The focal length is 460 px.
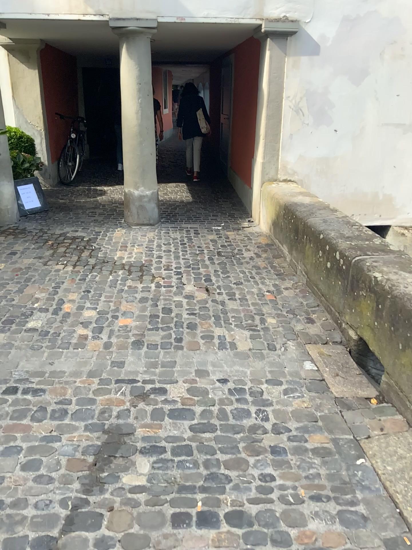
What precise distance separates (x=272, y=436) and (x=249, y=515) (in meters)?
0.50

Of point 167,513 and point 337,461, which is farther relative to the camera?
point 337,461

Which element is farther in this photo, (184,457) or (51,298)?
(51,298)

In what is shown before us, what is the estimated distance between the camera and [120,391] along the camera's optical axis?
255 centimetres

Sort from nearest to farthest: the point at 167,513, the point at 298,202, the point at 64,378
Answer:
1. the point at 167,513
2. the point at 64,378
3. the point at 298,202

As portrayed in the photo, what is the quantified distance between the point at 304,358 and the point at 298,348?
5.1 inches

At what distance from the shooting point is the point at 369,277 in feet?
9.16

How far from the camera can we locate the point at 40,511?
1.79 meters

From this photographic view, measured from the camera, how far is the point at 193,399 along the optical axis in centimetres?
250

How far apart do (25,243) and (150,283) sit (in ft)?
5.93

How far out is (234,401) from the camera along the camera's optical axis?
251 cm

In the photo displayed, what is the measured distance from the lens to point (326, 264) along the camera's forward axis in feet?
11.4

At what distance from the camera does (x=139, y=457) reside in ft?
6.85

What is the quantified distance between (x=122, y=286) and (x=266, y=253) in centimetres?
165

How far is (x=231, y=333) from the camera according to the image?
10.6 feet

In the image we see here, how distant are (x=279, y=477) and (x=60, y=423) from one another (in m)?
1.09

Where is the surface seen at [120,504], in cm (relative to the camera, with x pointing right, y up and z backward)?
(-34, -95, -184)

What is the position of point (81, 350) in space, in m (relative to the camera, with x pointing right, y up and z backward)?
(-0.80, -0.52, -2.95)

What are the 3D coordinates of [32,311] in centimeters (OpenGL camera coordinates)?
(-130, -32, -344)

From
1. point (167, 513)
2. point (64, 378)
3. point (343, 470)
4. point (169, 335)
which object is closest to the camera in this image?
point (167, 513)

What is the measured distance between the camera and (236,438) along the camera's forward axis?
7.35 feet

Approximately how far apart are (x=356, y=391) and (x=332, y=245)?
1.15 metres

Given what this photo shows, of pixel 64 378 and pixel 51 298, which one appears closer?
pixel 64 378
